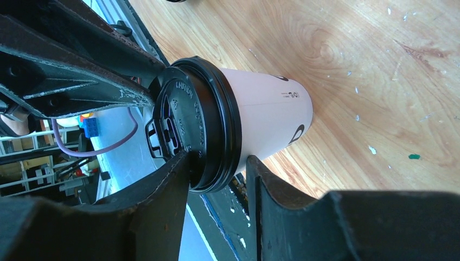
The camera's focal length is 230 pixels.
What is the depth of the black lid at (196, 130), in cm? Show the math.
Physical span ≈ 7.9 cm
Edge pixels: (196, 57), (196, 192)
Apparent span = 192 − 57 = 135 px
Distance from the camera = focal length × physical span ÷ apparent span = 230 × 7.9 ÷ 135 = 13.5 cm
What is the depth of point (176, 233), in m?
0.105
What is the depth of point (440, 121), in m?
0.143
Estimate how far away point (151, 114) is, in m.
0.161
